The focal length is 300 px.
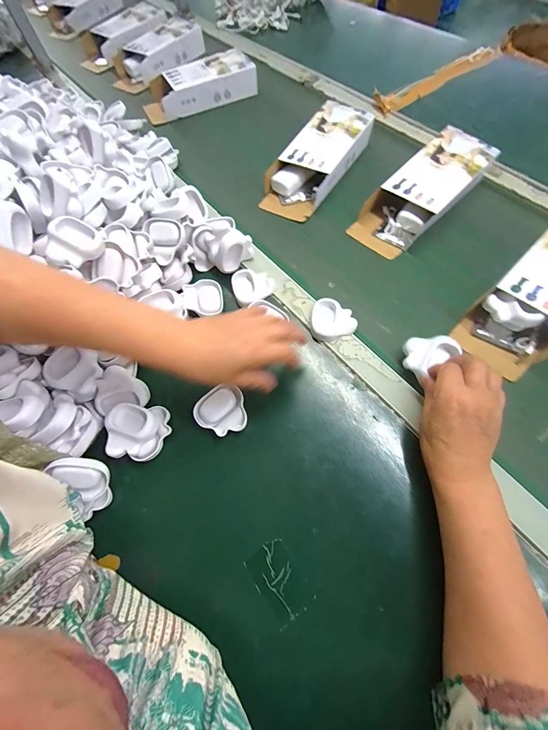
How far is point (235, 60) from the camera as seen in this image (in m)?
0.643

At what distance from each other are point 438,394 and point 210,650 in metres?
0.306

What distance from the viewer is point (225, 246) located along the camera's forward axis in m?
0.424

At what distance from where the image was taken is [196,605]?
0.295 meters

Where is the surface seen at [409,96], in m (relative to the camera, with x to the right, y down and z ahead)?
(0.283, -0.562, 0.625)

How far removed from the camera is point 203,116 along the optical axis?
2.171ft

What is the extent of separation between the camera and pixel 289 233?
499mm

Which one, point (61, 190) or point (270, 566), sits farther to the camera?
point (61, 190)

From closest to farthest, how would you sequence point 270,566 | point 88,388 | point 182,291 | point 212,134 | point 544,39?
point 270,566 → point 88,388 → point 182,291 → point 212,134 → point 544,39

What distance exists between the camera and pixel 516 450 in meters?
0.334

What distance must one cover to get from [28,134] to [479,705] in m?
0.762

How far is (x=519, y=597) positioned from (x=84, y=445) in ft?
1.398

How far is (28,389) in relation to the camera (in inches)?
12.93

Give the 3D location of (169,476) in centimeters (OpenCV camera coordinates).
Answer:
(-12.6, 13.5, 36.1)

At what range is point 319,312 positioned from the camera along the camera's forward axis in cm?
41.5

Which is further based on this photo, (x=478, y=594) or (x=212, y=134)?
(x=212, y=134)

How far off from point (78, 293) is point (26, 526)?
0.193 meters

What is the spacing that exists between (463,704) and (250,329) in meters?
0.337

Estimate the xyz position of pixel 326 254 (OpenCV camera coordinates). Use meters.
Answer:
(0.084, -0.175, 0.475)

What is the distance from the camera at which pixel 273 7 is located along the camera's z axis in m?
0.820

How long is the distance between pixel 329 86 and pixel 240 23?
417 mm

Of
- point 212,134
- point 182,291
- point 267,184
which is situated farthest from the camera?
point 212,134

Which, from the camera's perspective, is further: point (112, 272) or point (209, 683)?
point (112, 272)
